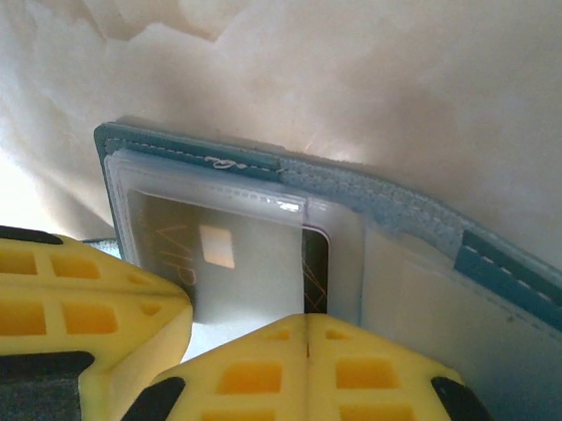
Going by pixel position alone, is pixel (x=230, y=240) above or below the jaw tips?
Above
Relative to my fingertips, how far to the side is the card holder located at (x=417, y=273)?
Right by 2.1 cm
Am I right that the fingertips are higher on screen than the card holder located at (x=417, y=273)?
No
